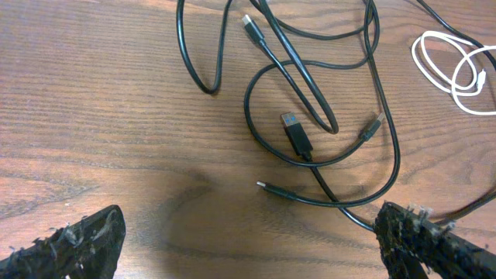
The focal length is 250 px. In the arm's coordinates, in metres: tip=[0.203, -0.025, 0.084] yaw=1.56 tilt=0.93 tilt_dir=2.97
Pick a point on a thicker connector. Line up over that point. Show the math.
Thicker connector: pixel (252, 28)
Spot straight below the gripper: (218, 249)
Gap right in the image ≈ 0.018 m
Gap up in the image ≈ 0.195 m
Image right, in the arm's axes = (cos(yaw), sin(yaw)) = (cos(1.56), sin(1.56)) = (0.011, 1.000)
Image up, in the arm's axes = (-sin(yaw), cos(yaw)) = (-1.000, 0.011)
Move = gap right × image right + gap up × image up = 0.018 × (0.011, 1.000) + 0.195 × (-1.000, 0.011) = (-0.195, 0.020) m
New position = tip + move = (0.203, -0.025) + (-0.195, 0.020) = (0.008, -0.005) m
Length of the move = √((-0.195)² + 0.020²) = 0.196 m
Lined up before the move (within 0.02 m)? 0.196 ≥ 0.02, so no
